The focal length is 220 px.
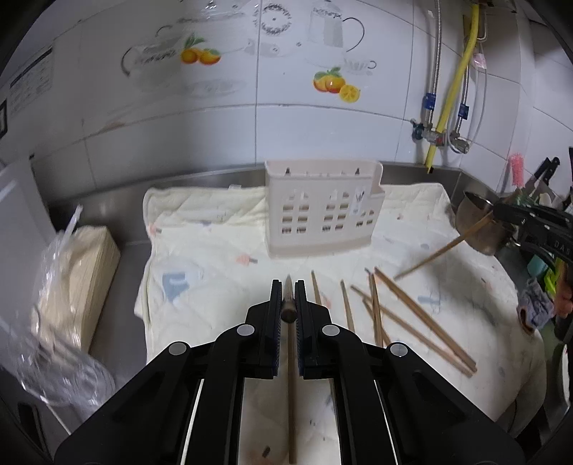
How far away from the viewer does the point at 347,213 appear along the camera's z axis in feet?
1.077

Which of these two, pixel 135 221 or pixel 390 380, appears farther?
pixel 135 221

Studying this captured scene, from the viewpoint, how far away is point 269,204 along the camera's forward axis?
0.304m

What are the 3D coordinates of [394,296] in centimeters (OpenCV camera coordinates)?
(16.0, 9.9, 29.7)

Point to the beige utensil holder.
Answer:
(322, 211)

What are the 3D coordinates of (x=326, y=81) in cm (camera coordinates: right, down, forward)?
(6.8, -26.9, 32.6)

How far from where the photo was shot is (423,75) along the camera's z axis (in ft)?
1.131

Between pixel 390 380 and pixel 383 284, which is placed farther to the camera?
pixel 383 284

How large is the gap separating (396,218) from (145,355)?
21.44 inches

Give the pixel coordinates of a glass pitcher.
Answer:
(53, 364)

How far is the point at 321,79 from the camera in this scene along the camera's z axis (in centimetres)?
32.2

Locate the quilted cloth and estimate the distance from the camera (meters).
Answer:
(201,250), 0.343 meters

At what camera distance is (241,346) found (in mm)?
66

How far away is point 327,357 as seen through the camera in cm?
6.4

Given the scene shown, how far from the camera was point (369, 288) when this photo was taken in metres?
0.310

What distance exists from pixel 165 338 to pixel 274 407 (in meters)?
0.153

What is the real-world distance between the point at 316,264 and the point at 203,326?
7.68 inches

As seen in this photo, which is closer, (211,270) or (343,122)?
(211,270)

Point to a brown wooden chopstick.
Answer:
[288, 311]

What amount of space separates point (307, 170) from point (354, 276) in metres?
0.182

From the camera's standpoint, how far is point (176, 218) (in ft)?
1.142
